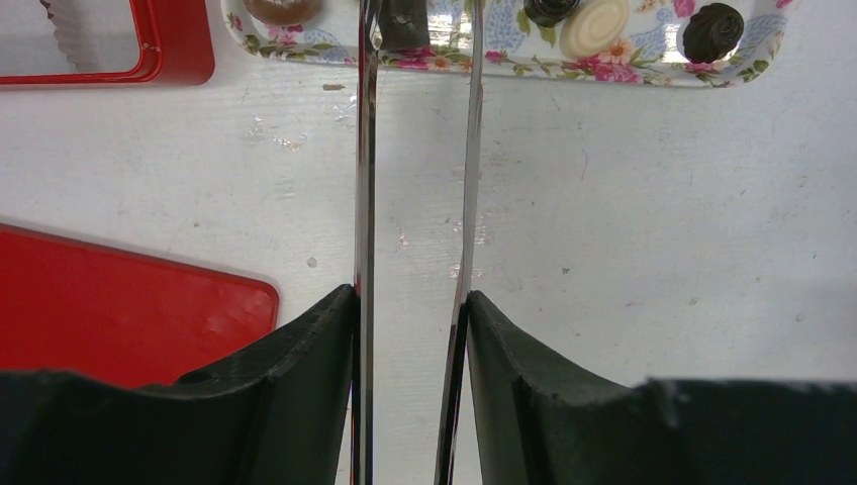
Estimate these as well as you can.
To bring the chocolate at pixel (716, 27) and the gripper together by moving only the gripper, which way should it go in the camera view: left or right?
right
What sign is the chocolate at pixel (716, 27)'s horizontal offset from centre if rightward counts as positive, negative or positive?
positive
